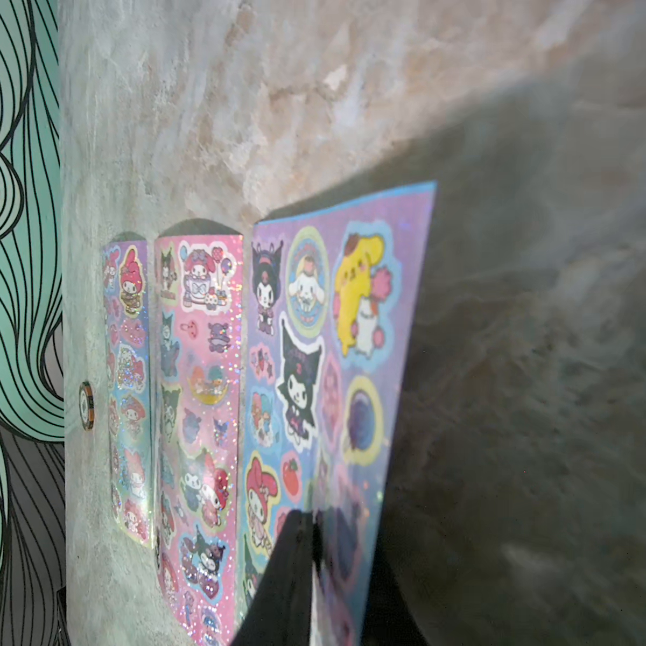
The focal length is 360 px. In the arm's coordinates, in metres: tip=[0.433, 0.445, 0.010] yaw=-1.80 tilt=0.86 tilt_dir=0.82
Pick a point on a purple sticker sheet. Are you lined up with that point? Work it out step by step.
Purple sticker sheet: at (329, 336)
Where the gripper would land if lowered vertically: (320, 526)
Offset right in the image ≈ 0.005 m
Offset up in the image ≈ 0.047 m
Image right, in the arm's axes = (cos(yaw), sin(yaw)) = (cos(-1.80), sin(-1.80)) = (-0.227, -0.974)
Image up, in the arm's axes = (-sin(yaw), cos(yaw)) = (0.974, -0.227)
Move = offset right * image right + offset up * image up = 0.005 * (-0.227, -0.974) + 0.047 * (0.974, -0.227) = (0.045, -0.016) m
Goal = tip + move = (0.433, 0.445) + (0.045, -0.016) = (0.478, 0.429) m
Length of the move = sqrt(0.045^2 + (-0.016)^2) = 0.048 m
Lined up (within 0.02 m)? 0.048 >= 0.02, so no
